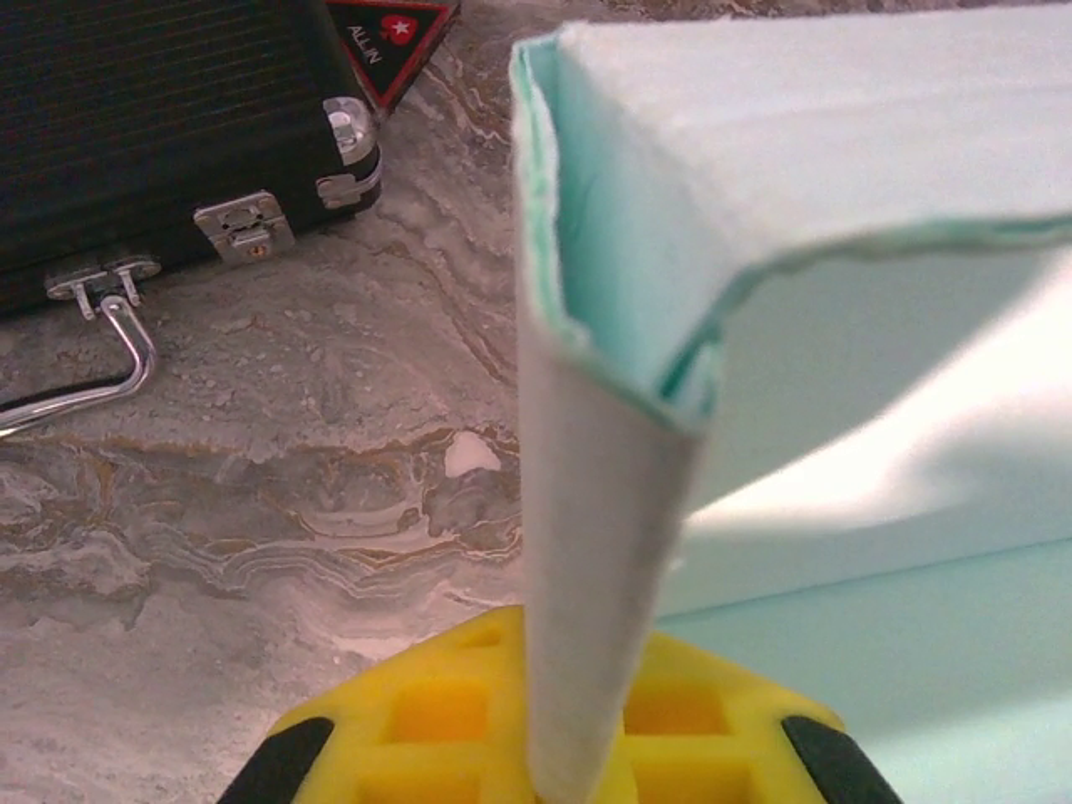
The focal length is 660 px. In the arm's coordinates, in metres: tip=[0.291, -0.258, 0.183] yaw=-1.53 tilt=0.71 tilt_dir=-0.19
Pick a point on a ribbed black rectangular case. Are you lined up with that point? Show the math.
Ribbed black rectangular case: pixel (153, 118)
Going straight down, the gripper lands at: (472, 595)
Gap right in the picture ~ -0.106 m
Gap up in the picture ~ 0.145 m
Picture right, in the arm's axes = (cos(yaw), sin(yaw)) = (cos(-1.53), sin(-1.53)) = (0.041, -0.999)
Picture up, in the arm's axes = (-sin(yaw), cos(yaw)) = (0.999, 0.041)
Move = gap right * picture right + gap up * picture up = -0.106 * (0.041, -0.999) + 0.145 * (0.999, 0.041) = (0.141, 0.112) m
Goal = tip + move = (0.291, -0.258) + (0.141, 0.112) = (0.432, -0.146) m
Length of the move = sqrt(0.141**2 + 0.112**2) = 0.180 m
Lined up (within 0.02 m)? 0.180 >= 0.02, so no
